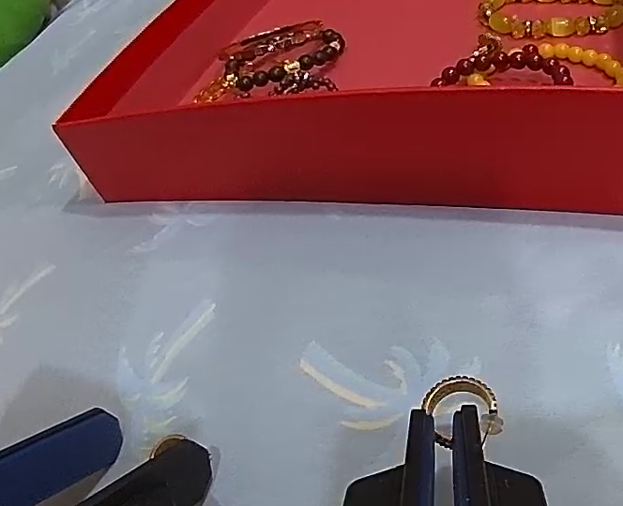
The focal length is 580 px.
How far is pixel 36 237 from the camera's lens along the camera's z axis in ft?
0.881

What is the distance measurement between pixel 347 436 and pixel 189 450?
0.043 metres

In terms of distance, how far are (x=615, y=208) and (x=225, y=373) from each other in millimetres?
134

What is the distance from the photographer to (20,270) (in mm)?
256

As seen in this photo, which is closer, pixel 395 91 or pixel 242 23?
pixel 395 91

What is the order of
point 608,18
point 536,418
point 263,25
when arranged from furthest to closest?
point 263,25 > point 608,18 > point 536,418

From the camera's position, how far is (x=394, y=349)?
0.163m

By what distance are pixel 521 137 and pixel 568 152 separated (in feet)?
0.048

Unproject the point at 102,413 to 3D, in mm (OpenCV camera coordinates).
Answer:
(-66, 47, 167)

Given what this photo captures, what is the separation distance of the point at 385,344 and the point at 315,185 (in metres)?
0.068

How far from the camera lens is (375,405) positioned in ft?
0.502

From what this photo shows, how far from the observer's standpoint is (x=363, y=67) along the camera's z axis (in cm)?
27.6

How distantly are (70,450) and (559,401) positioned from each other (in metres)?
0.138

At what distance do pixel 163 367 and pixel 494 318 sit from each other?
0.354 ft

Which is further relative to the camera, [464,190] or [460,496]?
[464,190]

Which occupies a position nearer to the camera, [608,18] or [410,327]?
[410,327]

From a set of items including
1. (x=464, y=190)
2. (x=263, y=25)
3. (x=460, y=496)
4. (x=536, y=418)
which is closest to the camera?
(x=460, y=496)

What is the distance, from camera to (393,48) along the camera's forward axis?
0.282 metres

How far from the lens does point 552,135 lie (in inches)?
6.09

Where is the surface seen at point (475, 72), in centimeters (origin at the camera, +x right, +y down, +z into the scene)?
(6.8, -7.9, 23.5)

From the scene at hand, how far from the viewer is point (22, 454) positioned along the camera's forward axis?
0.140 metres

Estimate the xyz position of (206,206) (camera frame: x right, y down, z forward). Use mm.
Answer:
(-43, -19, 235)

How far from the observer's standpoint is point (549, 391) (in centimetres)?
13.7
